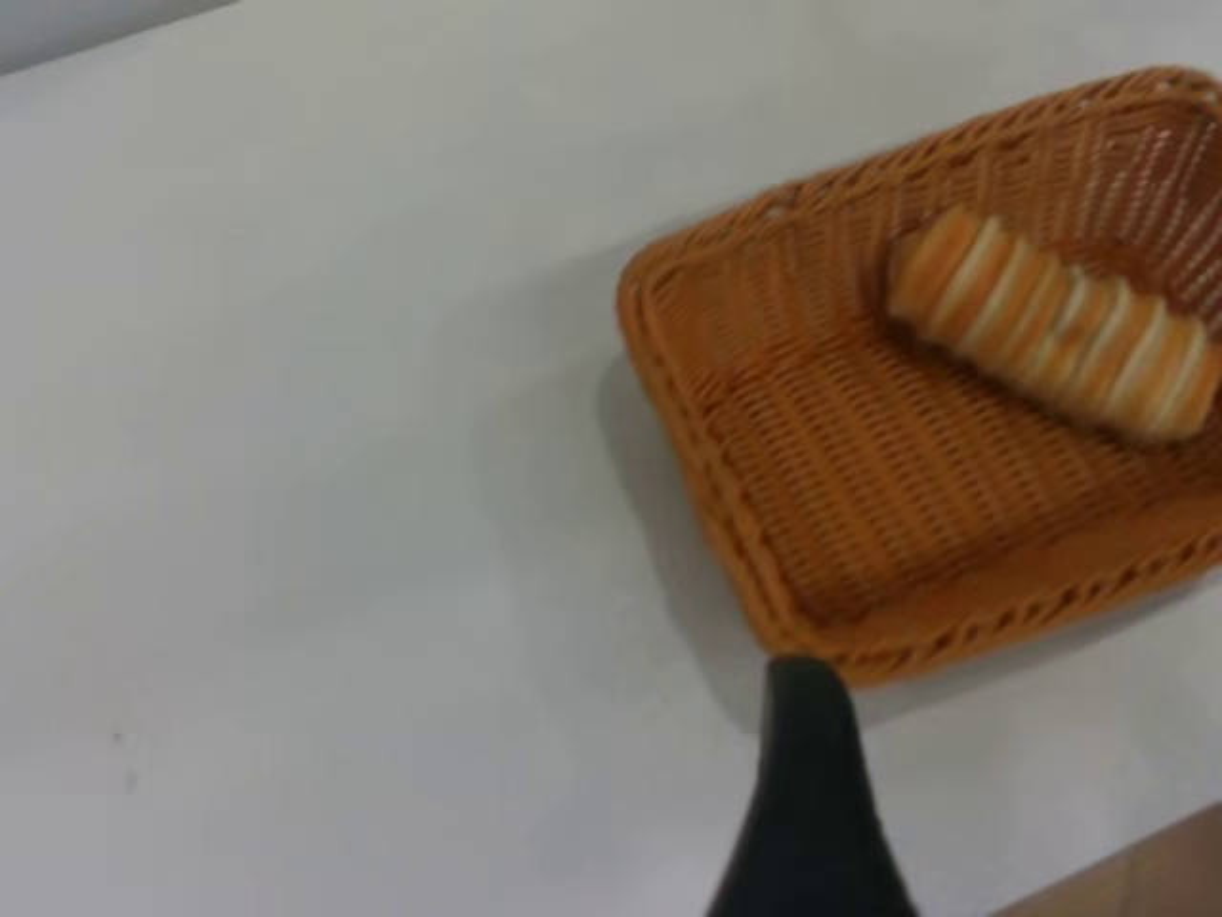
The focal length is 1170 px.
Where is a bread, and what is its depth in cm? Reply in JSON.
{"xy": [1096, 348], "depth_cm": 49.5}
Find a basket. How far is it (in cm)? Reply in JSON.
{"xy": [905, 520], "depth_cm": 50.7}
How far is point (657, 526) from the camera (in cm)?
51.9
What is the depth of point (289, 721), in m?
0.480
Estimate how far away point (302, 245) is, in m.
0.574
